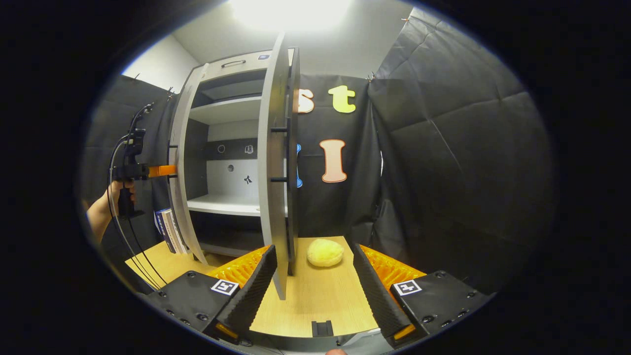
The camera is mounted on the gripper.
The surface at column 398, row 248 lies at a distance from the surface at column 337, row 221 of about 47.9 centimeters.
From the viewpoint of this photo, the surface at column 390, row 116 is 74.5 centimeters away.
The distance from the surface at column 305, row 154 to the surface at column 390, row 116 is 58.3 centimeters.
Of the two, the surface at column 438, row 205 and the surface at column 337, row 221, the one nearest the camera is the surface at column 438, row 205.
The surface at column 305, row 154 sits 100.2 centimeters from the camera.
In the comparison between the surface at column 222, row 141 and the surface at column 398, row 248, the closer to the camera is the surface at column 222, row 141.
